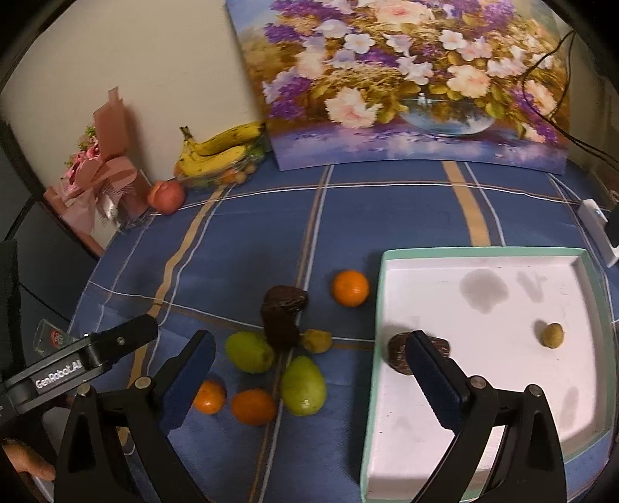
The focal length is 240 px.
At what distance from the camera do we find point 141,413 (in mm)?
48

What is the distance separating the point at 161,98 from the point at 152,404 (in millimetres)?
633

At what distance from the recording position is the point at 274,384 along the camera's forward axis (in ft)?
0.680

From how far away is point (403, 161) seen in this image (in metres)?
0.346

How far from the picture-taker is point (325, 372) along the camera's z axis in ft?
0.664

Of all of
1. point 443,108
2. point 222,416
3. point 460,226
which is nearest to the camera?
point 222,416

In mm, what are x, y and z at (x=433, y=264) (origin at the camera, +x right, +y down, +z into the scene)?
(130, -1, 222)

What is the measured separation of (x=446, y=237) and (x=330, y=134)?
0.811 ft

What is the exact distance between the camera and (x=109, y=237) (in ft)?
1.748

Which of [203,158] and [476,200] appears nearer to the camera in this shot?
[476,200]

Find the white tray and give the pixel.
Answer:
(501,348)

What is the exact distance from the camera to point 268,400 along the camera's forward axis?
17.9cm

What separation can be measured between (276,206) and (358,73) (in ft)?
0.822

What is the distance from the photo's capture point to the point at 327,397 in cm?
18.8

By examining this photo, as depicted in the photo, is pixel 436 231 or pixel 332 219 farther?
pixel 332 219

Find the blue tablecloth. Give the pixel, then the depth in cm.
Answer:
(240, 240), 33.4 cm

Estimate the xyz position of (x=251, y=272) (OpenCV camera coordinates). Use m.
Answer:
(-0.072, 0.009, 0.294)

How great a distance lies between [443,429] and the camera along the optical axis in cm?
13.9

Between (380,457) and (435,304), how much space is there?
15.1 centimetres
